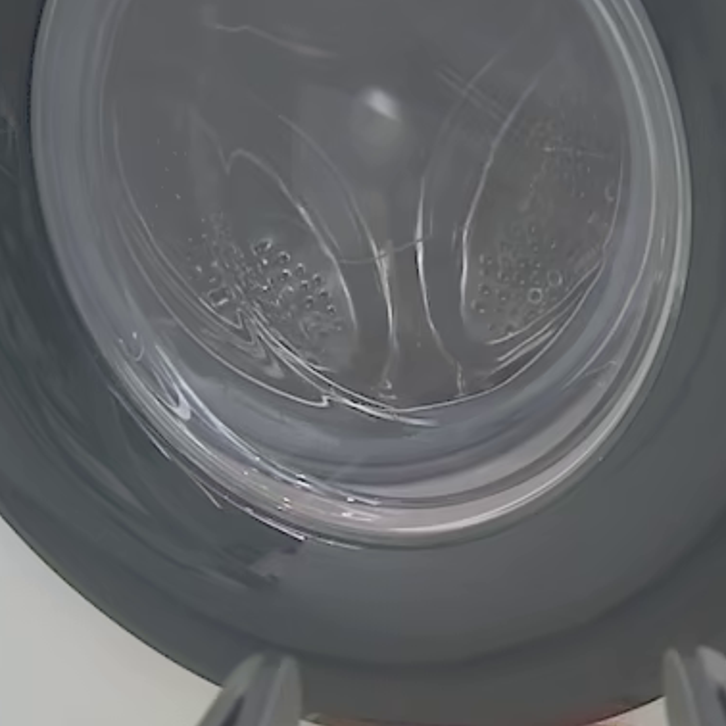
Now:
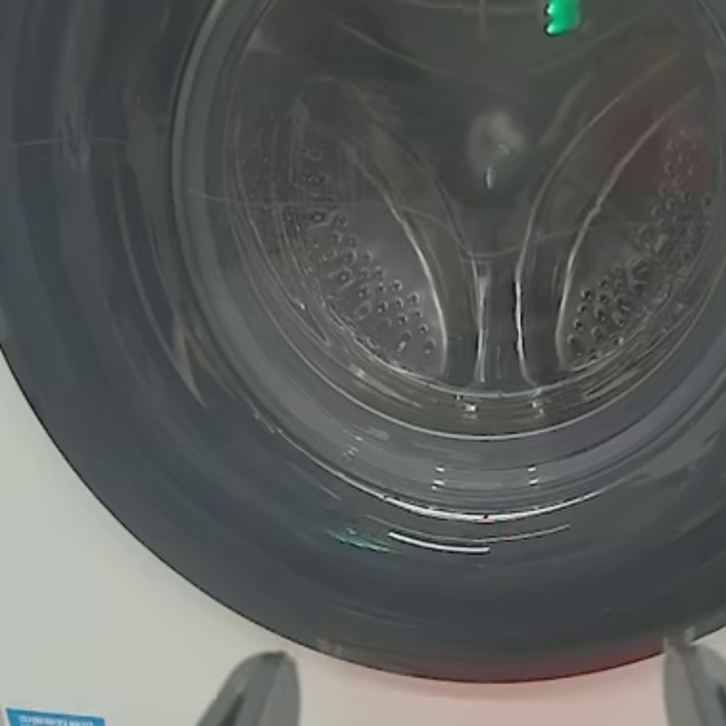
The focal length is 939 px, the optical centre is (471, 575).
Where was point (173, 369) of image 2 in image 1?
[84, 377]
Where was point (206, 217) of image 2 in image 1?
[97, 222]
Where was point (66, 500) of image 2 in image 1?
out of view
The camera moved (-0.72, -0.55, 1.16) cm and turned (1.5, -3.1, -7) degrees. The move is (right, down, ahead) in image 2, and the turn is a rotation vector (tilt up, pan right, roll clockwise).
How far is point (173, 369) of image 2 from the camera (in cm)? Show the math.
Match in image 1: (84, 377)
Lens distortion: small
Corrected for the turn = (84, 377) rotated by (-1.5, 3.1, 7) degrees = (169, 365)
Shift in x = 169 - 173 = -4 px, too small to triangulate
Depth by eye ≈ 49.3 cm
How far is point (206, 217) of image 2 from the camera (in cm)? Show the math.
Match in image 1: (97, 222)
Lens distortion: small
Corrected for the turn = (97, 222) rotated by (-1.5, 3.1, 7) degrees = (201, 217)
Shift in x = 201 - 206 = -5 px, too small to triangulate
Depth by eye ≈ 47.7 cm
